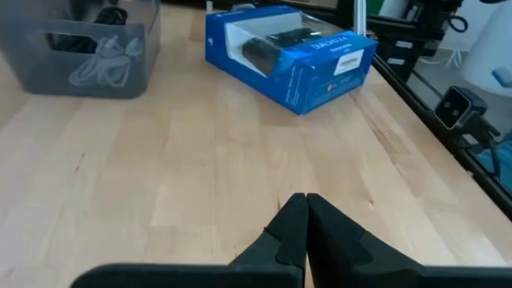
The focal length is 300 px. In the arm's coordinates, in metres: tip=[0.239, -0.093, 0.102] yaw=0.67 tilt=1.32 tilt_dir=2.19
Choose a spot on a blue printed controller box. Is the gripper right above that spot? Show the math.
Blue printed controller box: pixel (302, 59)
Spot straight below the gripper: below the picture
Gap right in the picture: about 0.025 m
Gap up in the picture: about 0.266 m
Picture right, in the arm's axes = (cos(yaw), sin(yaw)) = (cos(0.67), sin(0.67)) = (0.784, 0.621)
Picture up, in the arm's axes = (-sin(yaw), cos(yaw)) = (-0.621, 0.784)
Move = gap right * picture right + gap up * picture up = 0.025 * (0.784, 0.621) + 0.266 * (-0.621, 0.784) = (-0.146, 0.224) m
Goal = tip + move = (0.239, -0.093) + (-0.146, 0.224) = (0.093, 0.131) m
Distance to move = sqrt((-0.146)^2 + 0.224^2) = 0.267 m
Lined up (within 0.02 m)? 0.267 >= 0.02, so no
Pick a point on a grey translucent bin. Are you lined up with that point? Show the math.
Grey translucent bin: pixel (51, 72)
Spot straight below the gripper: below the picture
Gap right in the picture: about -0.226 m
Gap up in the picture: about 0.211 m
Picture right, in the arm's axes = (cos(yaw), sin(yaw)) = (cos(0.67), sin(0.67)) = (0.784, 0.621)
Picture up, in the arm's axes = (-sin(yaw), cos(yaw)) = (-0.621, 0.784)
Move = gap right * picture right + gap up * picture up = -0.226 * (0.784, 0.621) + 0.211 * (-0.621, 0.784) = (-0.308, 0.025) m
Goal = tip + move = (0.239, -0.093) + (-0.308, 0.025) = (-0.069, -0.068) m
Distance to move = sqrt((-0.308)^2 + 0.025^2) = 0.309 m
Lined up (within 0.02 m)? 0.309 >= 0.02, so no
